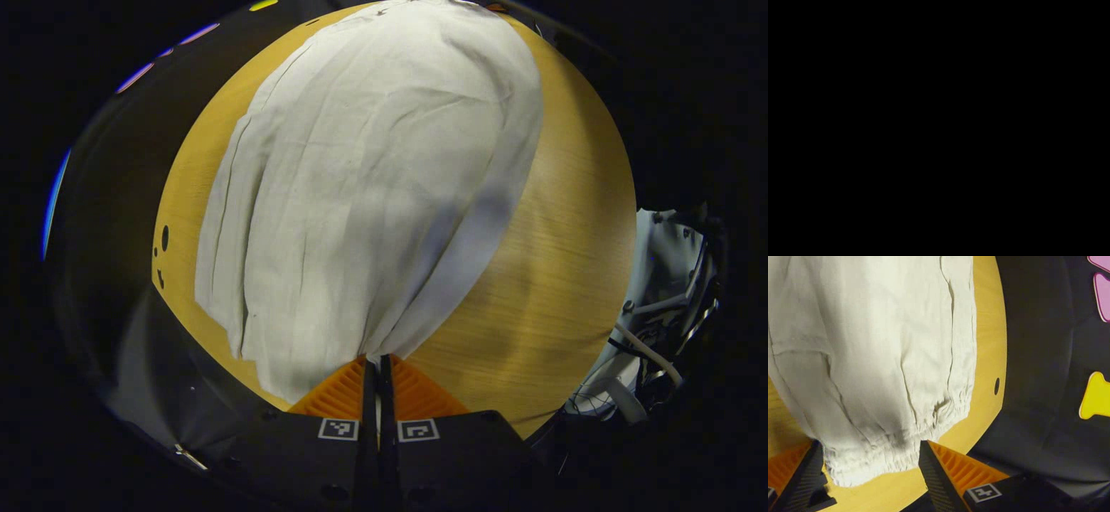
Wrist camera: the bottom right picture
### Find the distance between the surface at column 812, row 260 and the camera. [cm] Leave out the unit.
8.0

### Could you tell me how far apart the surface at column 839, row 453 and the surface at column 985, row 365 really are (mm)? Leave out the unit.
338

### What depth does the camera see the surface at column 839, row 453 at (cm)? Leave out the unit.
13.1

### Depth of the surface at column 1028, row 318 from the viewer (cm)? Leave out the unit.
52.9

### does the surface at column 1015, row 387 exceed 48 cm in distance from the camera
Yes

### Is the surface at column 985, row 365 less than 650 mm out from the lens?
Yes

